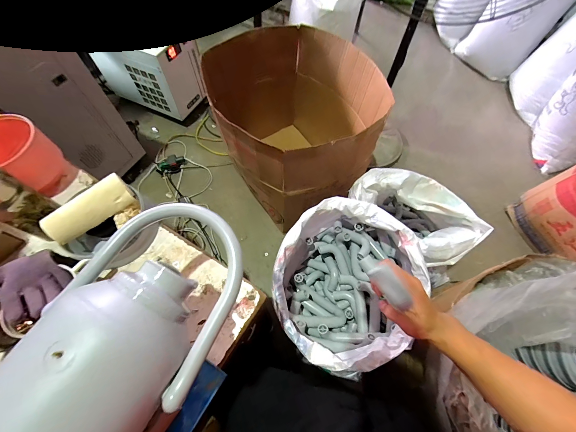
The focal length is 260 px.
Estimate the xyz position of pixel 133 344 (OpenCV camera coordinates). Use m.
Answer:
(-0.154, 0.127, 0.261)

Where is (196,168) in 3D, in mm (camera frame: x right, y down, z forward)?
(-499, -259, 1427)

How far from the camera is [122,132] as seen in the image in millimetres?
1215

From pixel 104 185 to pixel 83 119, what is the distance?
0.82 meters

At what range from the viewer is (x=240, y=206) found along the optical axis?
1305 mm

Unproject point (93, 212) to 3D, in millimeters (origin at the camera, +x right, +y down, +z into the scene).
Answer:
(-348, -6, 469)

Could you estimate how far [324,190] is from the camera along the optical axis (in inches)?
41.92

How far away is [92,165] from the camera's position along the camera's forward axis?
3.756 ft

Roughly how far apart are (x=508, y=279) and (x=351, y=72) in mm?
904

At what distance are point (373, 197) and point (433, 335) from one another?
539mm

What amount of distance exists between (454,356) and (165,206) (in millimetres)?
450

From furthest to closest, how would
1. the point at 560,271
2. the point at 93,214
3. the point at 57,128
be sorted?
1. the point at 57,128
2. the point at 560,271
3. the point at 93,214

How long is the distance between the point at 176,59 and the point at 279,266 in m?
1.23

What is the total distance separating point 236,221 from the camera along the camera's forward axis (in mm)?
1267

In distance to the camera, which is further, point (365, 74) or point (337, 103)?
point (337, 103)

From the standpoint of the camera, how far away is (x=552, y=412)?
316 millimetres

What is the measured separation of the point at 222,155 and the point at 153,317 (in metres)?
1.28

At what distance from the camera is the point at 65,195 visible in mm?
558

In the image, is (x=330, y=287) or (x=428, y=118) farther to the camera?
(x=428, y=118)

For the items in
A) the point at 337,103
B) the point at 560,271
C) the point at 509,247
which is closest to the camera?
the point at 560,271

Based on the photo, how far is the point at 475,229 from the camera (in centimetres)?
89.4

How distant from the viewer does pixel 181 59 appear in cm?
132.1
